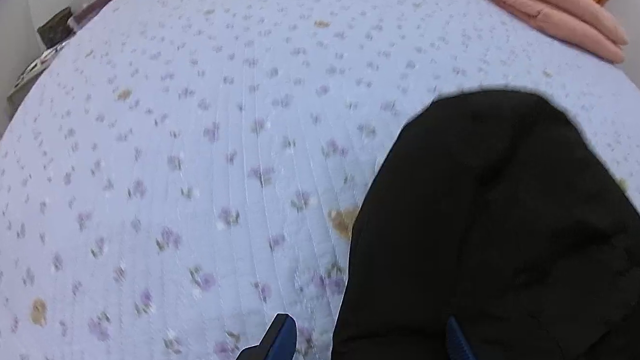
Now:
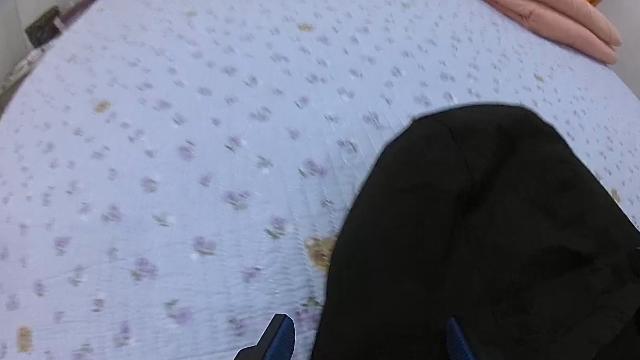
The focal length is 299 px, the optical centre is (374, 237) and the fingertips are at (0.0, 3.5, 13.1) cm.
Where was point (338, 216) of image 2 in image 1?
[360, 190]
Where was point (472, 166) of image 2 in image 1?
[488, 144]
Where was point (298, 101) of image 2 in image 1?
[318, 90]
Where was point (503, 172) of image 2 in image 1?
[517, 152]
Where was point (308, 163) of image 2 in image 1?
[330, 143]
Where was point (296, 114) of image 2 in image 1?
[316, 101]
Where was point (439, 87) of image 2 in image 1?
[451, 80]
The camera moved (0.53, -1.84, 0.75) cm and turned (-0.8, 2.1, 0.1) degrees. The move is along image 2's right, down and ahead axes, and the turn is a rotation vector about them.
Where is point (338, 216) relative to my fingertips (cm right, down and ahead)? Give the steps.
In image 1: (360, 190)
Lens distortion: small
Corrected for the turn = (360, 190) rotated by (0.8, -2.1, -0.1) degrees = (349, 186)
Shift in y = 186 - 216 = -30 px
Pixels from centre = 186 - 237 = -51 px
Depth = (focal length * move down - pixels from centre * move ahead) / shift = (299 * (-1.84) - (-51) * 0.75) / (-30) = (-550.16 - (-38.25)) / (-30) = -511.91 / (-30) = 17.1 cm
Right of the camera = (x - centre x) * depth / focal length = (338 - 374) * 17.1 / 299 = -2.1 cm
Down from the camera = (y - centre y) * depth / focal length = (216 - 237) * 17.1 / 299 = -1.2 cm
From the fingertips = (right, down, depth) - fingertips = (-2.1, -1.2, 17.1) - (0.0, 3.5, 13.1) = (-2.1, -4.7, 4.0) cm
Between the fingers? no
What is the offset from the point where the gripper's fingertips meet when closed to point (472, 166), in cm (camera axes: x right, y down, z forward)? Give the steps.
In image 1: (488, 144)
Lens distortion: too large to triangulate
Estimated depth ~ 16.4 cm
Right of the camera ~ 5.7 cm
Down from the camera ~ -4.2 cm
From the fingertips = (right, down, depth) - fingertips = (5.7, -4.2, 16.4) - (0.0, 3.5, 13.1) = (5.7, -7.7, 3.3) cm
Between the fingers? no
